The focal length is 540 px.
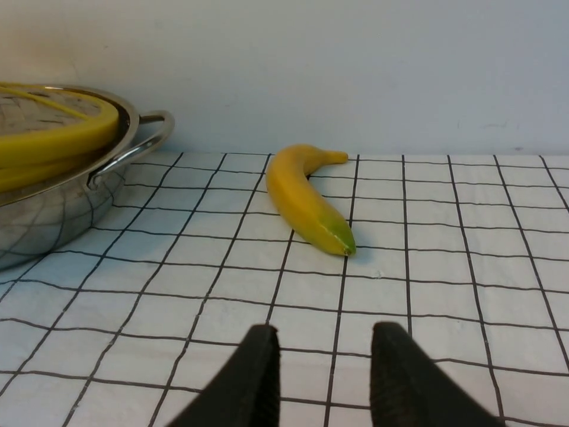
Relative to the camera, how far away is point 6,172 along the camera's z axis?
39.5 centimetres

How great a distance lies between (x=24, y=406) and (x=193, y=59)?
368 millimetres

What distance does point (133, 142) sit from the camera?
18.69 inches

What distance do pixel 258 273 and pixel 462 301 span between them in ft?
0.504

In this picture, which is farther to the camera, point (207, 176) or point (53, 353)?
point (207, 176)

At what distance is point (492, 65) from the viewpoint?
1.747ft

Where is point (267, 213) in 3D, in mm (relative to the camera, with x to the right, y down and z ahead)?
(-15, 0, 495)

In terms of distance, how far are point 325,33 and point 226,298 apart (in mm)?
288

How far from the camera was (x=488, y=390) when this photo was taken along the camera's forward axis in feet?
1.024

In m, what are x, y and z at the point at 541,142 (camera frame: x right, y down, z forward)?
(0.277, -0.077, 0.573)

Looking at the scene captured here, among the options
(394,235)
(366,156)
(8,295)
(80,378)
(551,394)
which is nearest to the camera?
(551,394)

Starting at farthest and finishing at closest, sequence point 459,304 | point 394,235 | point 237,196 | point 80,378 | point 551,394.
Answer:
point 237,196
point 394,235
point 459,304
point 80,378
point 551,394

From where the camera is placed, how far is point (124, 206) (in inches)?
20.35

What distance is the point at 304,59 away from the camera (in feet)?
1.799

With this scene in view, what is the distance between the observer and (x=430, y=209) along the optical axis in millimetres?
490

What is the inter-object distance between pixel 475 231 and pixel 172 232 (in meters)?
0.263

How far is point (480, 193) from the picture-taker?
0.513m

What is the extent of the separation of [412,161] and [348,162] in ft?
0.225

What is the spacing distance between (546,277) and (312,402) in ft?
0.696

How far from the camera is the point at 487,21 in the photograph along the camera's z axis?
50.9 centimetres

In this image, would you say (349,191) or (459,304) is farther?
(349,191)

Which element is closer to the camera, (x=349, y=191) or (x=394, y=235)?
(x=394, y=235)

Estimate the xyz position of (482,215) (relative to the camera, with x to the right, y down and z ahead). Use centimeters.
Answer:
(17.8, 0.2, 47.9)
